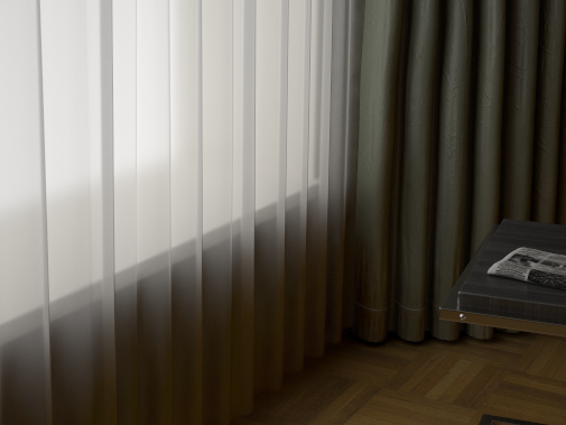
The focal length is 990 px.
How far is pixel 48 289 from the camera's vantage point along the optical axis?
1.72 meters

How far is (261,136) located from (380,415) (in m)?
0.74

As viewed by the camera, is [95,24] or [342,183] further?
[342,183]

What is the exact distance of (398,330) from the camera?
2.84 metres

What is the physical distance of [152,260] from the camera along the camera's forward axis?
2.01 meters

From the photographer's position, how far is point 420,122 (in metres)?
2.65

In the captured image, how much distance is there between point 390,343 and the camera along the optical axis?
9.34 feet

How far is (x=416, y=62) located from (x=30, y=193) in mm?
1268

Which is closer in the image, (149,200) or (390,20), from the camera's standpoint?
(149,200)

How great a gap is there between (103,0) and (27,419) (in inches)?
28.4

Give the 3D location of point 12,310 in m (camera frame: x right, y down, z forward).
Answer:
(-0.44, 0.16, 1.72)

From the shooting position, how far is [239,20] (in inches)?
83.3

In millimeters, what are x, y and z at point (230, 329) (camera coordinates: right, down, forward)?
(-112, 253, 2245)

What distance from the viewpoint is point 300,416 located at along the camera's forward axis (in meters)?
2.45

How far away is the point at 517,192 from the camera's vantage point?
275 cm

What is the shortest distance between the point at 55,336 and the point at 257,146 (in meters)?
0.69

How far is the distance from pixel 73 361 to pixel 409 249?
46.5 inches

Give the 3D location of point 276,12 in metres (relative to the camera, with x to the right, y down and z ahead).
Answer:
(-0.02, -0.45, 2.24)

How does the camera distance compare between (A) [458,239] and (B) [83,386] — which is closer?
(B) [83,386]

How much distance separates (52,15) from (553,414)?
1533mm

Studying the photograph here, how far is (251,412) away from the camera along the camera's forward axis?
239cm

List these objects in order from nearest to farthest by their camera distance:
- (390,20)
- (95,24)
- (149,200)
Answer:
(95,24) → (149,200) → (390,20)

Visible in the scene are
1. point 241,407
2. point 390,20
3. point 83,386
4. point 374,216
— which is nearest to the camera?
point 83,386
